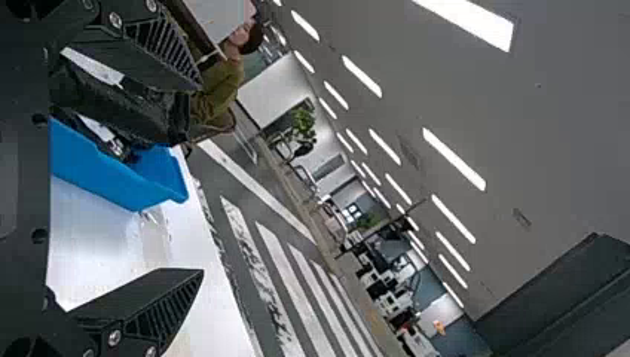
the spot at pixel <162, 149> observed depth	0.57 metres
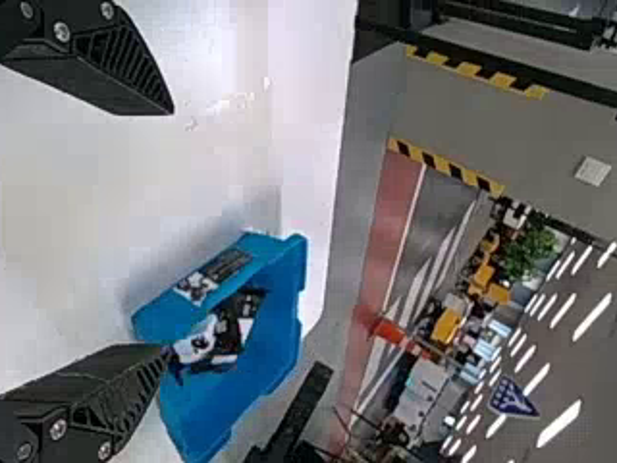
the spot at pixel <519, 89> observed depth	2.10 metres
